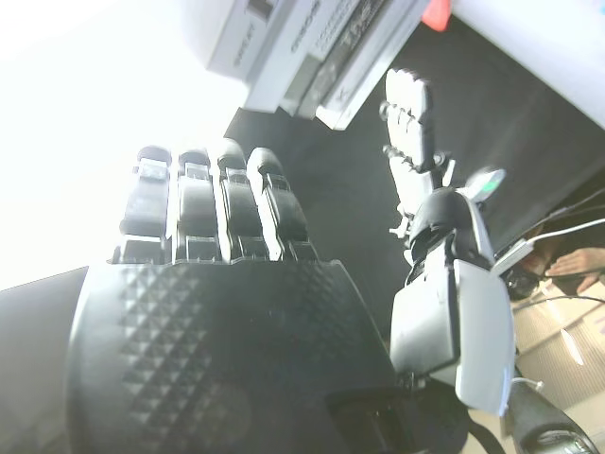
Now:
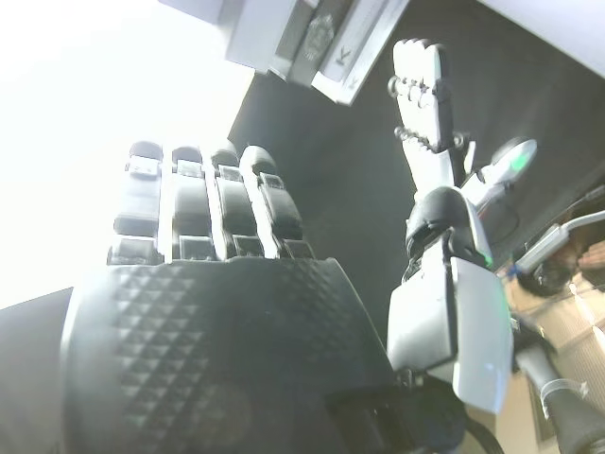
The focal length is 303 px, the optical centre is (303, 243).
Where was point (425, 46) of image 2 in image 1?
[414, 79]
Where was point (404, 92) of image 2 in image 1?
[393, 116]
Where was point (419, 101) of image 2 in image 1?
[406, 126]
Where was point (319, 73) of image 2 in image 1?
[320, 107]
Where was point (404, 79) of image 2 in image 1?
[394, 105]
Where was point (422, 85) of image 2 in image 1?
[409, 114]
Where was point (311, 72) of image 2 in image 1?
[314, 107]
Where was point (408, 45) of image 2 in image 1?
[400, 75]
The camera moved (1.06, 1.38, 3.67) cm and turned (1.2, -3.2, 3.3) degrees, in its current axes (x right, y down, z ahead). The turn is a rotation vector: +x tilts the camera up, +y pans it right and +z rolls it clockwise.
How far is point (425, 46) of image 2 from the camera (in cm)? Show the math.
Match in image 1: (414, 79)
Lens distortion: too large to triangulate
Depth by eye ≈ 28.4 cm
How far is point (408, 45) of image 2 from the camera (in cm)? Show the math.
Match in image 1: (400, 75)
Lens distortion: too large to triangulate
Depth by eye ≈ 30.0 cm
